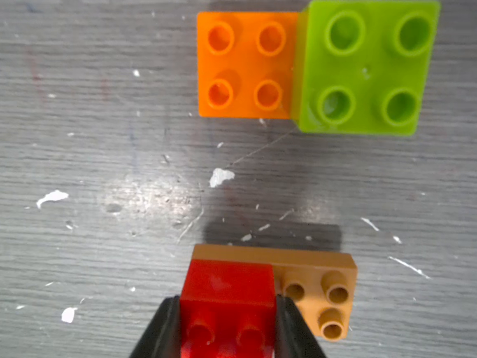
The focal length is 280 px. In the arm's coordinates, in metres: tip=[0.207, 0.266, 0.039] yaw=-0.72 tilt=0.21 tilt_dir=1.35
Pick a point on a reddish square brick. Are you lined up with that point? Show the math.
Reddish square brick: at (226, 281)
Spot straight below the gripper: (238, 309)
Error right in the image ≈ -0.004 m
Error up in the image ≈ 0.009 m
Image right, in the arm's axes = (cos(yaw), sin(yaw)) = (cos(-0.72), sin(-0.72)) = (0.752, -0.659)
Image up, in the arm's axes = (-sin(yaw), cos(yaw)) = (0.659, 0.752)
Move = error right × image right + error up × image up = -0.004 × (0.752, -0.659) + 0.009 × (0.659, 0.752) = (0.003, 0.009) m
Target = tip + move = (0.207, 0.266) + (0.003, 0.009) = (0.210, 0.275) m
Length of the move = √(0.003² + 0.009²) = 0.009 m
Lined up (within 0.02 m)? 0.009 < 0.02, so yes
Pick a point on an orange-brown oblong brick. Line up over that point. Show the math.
Orange-brown oblong brick: at (322, 289)
Spot straight below the gripper: (238, 309)
Error right in the image ≈ 0.031 m
Error up in the image ≈ 0.002 m
Image right, in the arm's axes = (cos(yaw), sin(yaw)) = (cos(-0.72), sin(-0.72)) = (0.752, -0.659)
Image up, in the arm's axes = (-sin(yaw), cos(yaw)) = (0.659, 0.752)
Move = error right × image right + error up × image up = 0.031 × (0.752, -0.659) + 0.002 × (0.659, 0.752) = (0.025, -0.019) m
Target = tip + move = (0.207, 0.266) + (0.025, -0.019) = (0.232, 0.247) m
Length of the move = √(0.025² + (-0.019)²) = 0.031 m
Already lined up (within 0.02 m)? 0.031 ≥ 0.02, so no
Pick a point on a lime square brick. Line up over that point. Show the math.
Lime square brick: at (367, 66)
Spot straight below the gripper: (238, 309)
Error right in the image ≈ 0.033 m
Error up in the image ≈ 0.075 m
Image right, in the arm's axes = (cos(yaw), sin(yaw)) = (cos(-0.72), sin(-0.72)) = (0.752, -0.659)
Image up, in the arm's axes = (-sin(yaw), cos(yaw)) = (0.659, 0.752)
Move = error right × image right + error up × image up = 0.033 × (0.752, -0.659) + 0.075 × (0.659, 0.752) = (0.074, 0.035) m
Target = tip + move = (0.207, 0.266) + (0.074, 0.035) = (0.281, 0.301) m
Length of the move = √(0.074² + 0.035²) = 0.082 m
Already lined up (within 0.02 m)? 0.082 ≥ 0.02, so no
